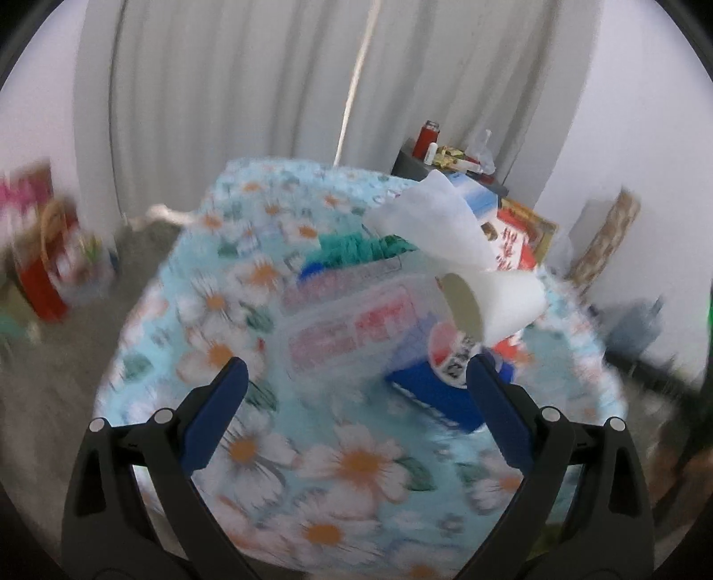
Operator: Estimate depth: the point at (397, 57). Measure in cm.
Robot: 83.6
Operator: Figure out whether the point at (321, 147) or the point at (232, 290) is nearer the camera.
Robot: point at (232, 290)
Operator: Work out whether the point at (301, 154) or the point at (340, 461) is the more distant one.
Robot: point at (301, 154)
